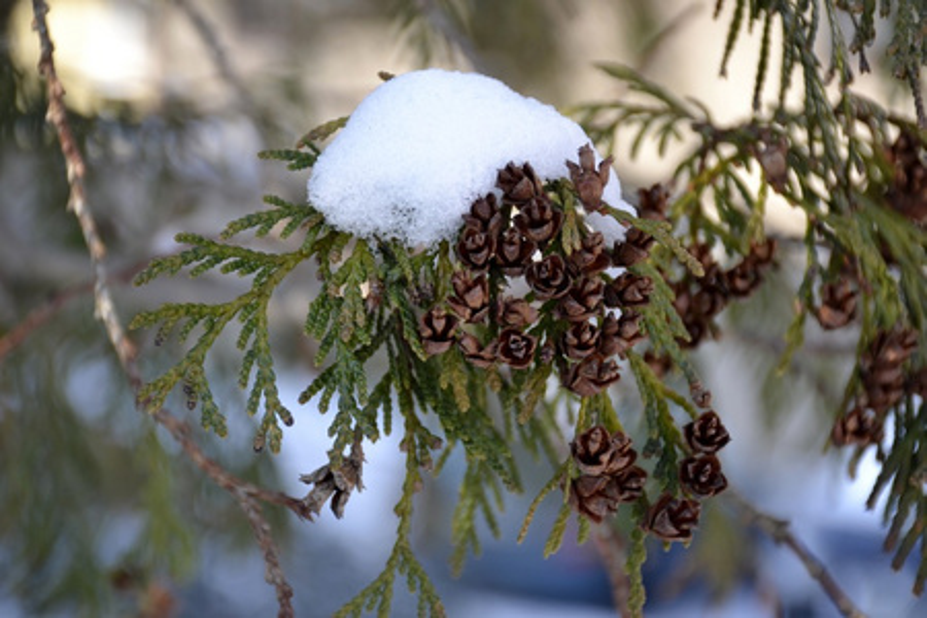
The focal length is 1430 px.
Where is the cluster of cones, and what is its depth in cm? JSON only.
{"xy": [548, 281], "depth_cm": 24.7}
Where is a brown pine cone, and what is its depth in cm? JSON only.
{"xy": [590, 178], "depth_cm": 25.1}
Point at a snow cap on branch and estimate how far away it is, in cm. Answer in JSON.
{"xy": [441, 157], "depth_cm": 25.9}
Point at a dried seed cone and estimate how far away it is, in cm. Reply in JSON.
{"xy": [602, 452], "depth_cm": 25.2}
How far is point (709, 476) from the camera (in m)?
0.26
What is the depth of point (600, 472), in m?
0.25
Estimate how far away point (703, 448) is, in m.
0.26
